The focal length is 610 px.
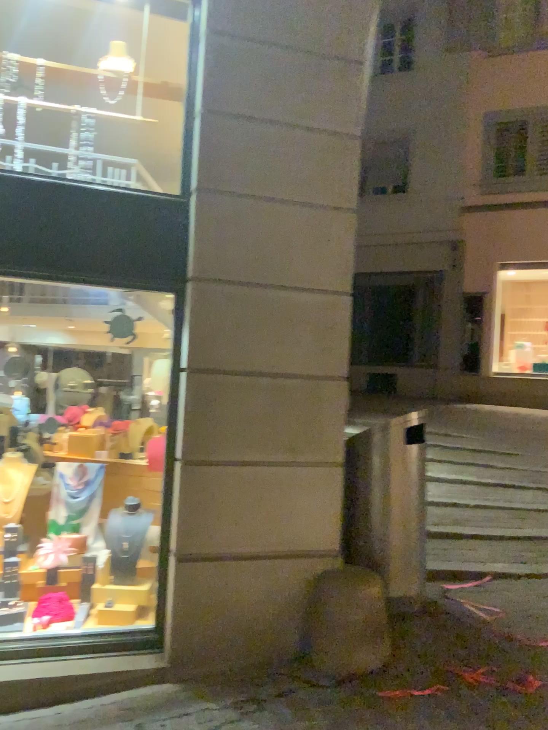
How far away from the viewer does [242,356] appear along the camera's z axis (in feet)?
10.5

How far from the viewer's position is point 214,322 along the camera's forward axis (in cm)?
316

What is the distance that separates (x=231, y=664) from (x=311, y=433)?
4.09ft

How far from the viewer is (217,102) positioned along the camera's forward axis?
3.18 m

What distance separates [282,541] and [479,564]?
5.72 feet

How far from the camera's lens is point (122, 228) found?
3.18m

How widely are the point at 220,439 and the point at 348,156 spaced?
171cm

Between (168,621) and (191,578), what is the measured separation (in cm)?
23

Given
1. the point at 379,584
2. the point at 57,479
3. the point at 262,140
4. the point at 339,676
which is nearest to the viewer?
the point at 339,676

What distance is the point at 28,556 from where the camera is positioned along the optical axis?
3.55 metres

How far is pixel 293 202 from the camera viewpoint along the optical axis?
3293 millimetres

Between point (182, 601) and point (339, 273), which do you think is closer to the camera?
point (182, 601)

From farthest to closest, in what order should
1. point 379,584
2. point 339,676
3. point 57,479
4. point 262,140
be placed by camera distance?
point 57,479, point 379,584, point 262,140, point 339,676

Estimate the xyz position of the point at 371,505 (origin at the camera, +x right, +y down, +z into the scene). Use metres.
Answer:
(0.58, 0.87, 3.56)

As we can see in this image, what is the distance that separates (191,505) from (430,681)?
143cm

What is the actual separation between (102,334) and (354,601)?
75.3 inches

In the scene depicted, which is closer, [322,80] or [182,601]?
[182,601]

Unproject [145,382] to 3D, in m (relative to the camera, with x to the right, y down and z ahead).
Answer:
(-0.69, 0.14, 3.29)

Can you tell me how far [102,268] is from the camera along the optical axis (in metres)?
3.15

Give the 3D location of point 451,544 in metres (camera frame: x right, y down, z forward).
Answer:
(1.32, 1.39, 4.51)

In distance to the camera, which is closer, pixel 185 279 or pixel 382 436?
pixel 185 279

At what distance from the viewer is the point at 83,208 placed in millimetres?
3109

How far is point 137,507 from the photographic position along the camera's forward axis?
11.5 feet
